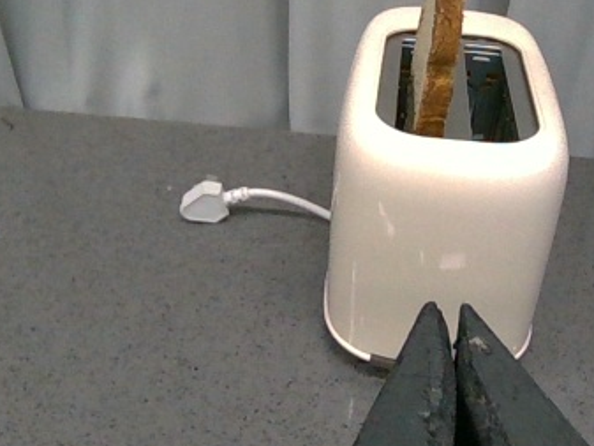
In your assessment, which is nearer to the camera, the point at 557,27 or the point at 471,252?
the point at 471,252

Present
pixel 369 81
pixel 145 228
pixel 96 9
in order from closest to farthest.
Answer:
pixel 369 81
pixel 145 228
pixel 96 9

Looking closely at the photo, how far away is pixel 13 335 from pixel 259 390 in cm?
17.2

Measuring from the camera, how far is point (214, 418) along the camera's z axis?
0.43 metres

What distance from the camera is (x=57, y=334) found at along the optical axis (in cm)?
48.8

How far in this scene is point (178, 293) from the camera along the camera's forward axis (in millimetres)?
516

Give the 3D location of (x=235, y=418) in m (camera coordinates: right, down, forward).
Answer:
(-0.036, 0.116, 0.427)

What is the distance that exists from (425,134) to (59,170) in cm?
39.7

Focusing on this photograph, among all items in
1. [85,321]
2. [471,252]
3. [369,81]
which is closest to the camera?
[471,252]

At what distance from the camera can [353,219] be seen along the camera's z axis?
389mm

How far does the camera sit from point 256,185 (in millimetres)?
625

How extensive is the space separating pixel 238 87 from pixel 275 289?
260 millimetres

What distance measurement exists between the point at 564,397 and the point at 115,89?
516mm

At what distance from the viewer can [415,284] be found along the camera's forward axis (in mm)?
395

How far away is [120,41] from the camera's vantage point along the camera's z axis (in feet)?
2.27

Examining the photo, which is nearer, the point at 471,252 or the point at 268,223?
the point at 471,252

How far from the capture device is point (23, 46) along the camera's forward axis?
71.4 cm

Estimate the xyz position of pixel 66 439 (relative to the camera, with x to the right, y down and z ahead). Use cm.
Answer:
(-13.0, 12.3, 42.0)

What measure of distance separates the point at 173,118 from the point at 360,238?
0.39 m

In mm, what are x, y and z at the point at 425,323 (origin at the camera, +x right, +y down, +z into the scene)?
(17, 13, 92)

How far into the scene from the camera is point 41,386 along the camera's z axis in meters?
0.45

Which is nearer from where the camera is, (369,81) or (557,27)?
(369,81)
